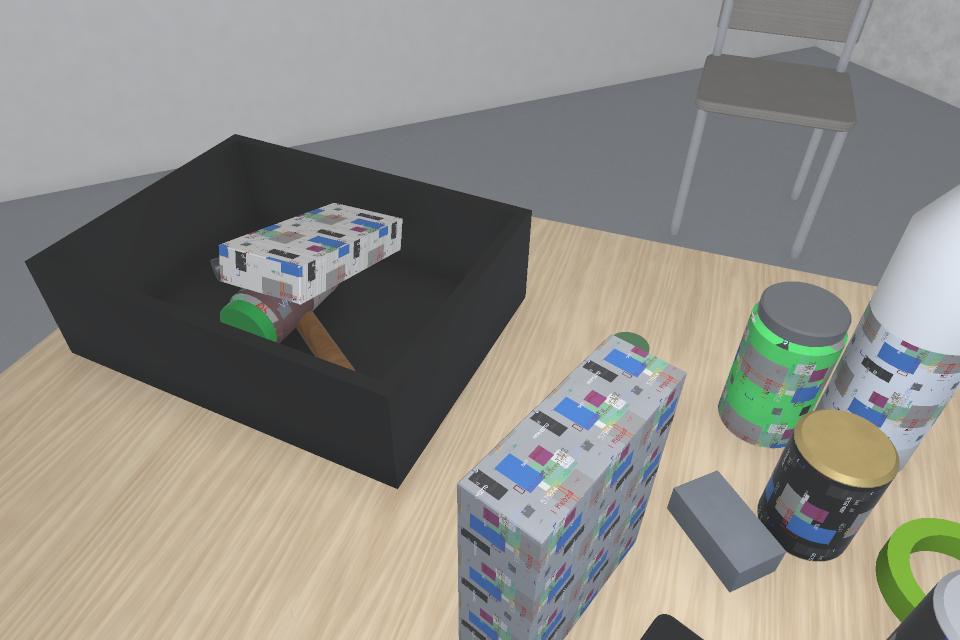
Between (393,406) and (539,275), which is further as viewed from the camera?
(539,275)

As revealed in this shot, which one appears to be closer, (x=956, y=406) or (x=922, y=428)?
(x=922, y=428)

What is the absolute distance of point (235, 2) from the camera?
2310 millimetres

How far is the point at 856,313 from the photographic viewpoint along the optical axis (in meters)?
0.801

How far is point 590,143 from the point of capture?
2.762 m

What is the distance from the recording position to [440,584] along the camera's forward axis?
0.542 m

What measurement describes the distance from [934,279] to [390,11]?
2433 mm

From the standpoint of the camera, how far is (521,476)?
378 millimetres

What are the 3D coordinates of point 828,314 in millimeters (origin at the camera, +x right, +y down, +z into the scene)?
(290, -5, 572)

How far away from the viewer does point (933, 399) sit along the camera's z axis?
0.557 meters

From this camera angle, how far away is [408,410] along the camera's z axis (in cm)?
57.7

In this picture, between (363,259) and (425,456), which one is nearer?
(425,456)

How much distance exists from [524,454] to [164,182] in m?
0.582

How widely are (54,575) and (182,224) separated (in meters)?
0.410

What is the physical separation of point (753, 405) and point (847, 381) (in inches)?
3.14

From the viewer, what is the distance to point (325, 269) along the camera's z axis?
2.112ft

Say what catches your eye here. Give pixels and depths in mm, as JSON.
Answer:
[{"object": "can", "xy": [826, 483], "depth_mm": 501}, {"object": "jar", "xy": [783, 362], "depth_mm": 576}]

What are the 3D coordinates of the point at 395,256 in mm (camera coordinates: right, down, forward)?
(-104, -78, 849)
